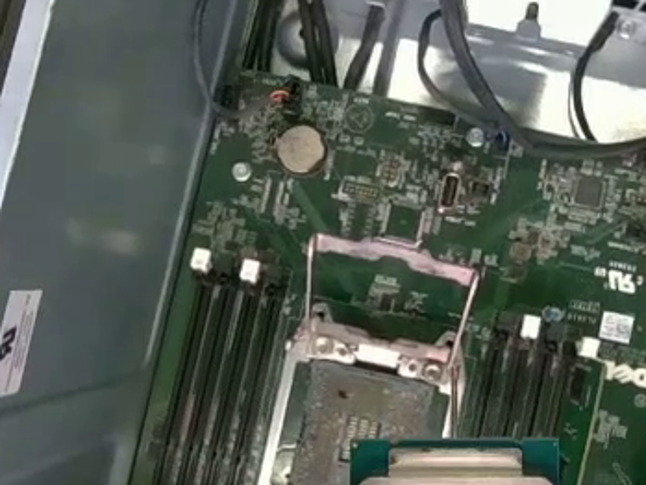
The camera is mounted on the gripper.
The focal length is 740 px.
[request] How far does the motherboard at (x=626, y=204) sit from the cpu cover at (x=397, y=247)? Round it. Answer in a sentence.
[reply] A straight line from the cpu cover at (x=397, y=247) to the motherboard at (x=626, y=204) would be 10 cm long.
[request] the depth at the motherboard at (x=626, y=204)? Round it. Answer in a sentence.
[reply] The photo places the motherboard at (x=626, y=204) at a depth of 30 cm.
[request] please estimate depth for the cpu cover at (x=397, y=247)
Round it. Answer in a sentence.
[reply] The camera sees the cpu cover at (x=397, y=247) at a depth of 31 cm.
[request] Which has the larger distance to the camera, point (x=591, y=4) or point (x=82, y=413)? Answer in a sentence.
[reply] From the camera's viewpoint, the farther of point (x=591, y=4) and point (x=82, y=413) is point (x=82, y=413).
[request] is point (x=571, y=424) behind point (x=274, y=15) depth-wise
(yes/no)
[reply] No
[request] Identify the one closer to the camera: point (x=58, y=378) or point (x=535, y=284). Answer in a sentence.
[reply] Measured from the camera, the closer of point (x=58, y=378) and point (x=535, y=284) is point (x=58, y=378).
